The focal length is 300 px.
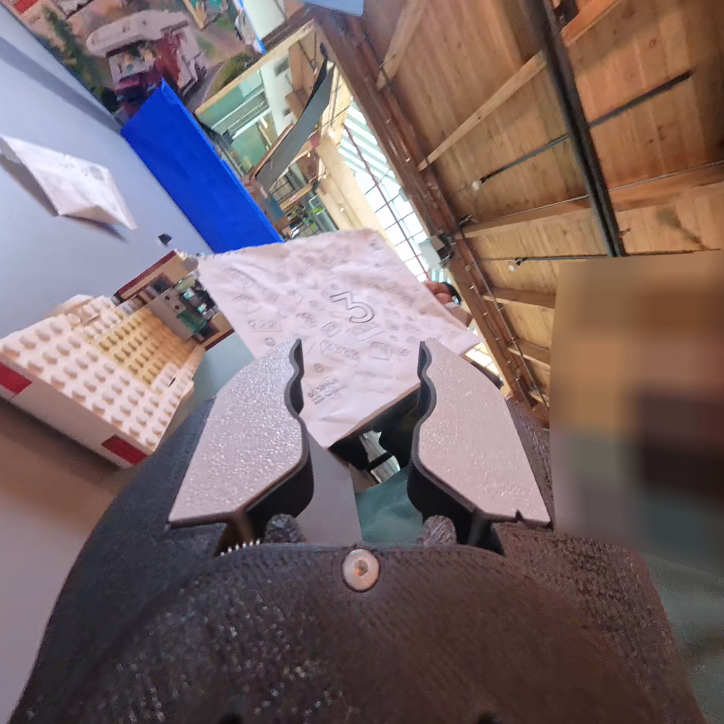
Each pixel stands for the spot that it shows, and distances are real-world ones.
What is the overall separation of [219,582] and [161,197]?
56.2 centimetres

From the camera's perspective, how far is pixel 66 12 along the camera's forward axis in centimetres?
39.2

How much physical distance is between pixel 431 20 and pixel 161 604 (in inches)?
195.26

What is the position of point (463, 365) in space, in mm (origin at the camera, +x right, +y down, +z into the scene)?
(36, 1, 107)

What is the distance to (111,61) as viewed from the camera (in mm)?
445

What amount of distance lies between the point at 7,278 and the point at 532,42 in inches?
155.94

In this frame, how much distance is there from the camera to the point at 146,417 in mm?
138

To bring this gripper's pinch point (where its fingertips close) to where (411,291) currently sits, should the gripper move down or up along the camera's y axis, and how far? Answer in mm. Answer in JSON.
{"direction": "up", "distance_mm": 56}

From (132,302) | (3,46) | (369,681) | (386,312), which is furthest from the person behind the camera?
(3,46)

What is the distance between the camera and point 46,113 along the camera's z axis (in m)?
0.292

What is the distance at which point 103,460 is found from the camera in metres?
0.136

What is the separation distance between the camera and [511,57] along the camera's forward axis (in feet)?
9.179

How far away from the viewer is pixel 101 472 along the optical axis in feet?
0.432

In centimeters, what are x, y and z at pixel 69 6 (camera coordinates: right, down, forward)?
(-37.5, -45.6, 39.0)

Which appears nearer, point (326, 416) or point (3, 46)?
point (326, 416)

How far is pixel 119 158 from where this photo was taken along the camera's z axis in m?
0.397

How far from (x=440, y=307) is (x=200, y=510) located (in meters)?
0.258

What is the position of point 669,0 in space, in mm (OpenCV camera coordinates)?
(1775, -2081, 1751)

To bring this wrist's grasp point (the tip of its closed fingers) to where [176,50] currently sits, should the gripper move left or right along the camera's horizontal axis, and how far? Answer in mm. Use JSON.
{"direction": "left", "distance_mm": 289}

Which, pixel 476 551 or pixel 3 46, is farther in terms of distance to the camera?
pixel 3 46

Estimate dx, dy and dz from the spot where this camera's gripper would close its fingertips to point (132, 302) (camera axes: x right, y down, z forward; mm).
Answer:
(-149, -30, 53)

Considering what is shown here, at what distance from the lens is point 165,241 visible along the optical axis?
13.69 inches

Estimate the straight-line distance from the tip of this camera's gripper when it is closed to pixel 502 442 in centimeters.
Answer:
8.1

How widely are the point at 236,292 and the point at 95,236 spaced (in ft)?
0.410

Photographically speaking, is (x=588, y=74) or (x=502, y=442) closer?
(x=502, y=442)

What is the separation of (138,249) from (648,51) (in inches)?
128.10

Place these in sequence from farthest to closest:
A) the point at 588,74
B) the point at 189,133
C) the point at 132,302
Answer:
the point at 588,74
the point at 189,133
the point at 132,302
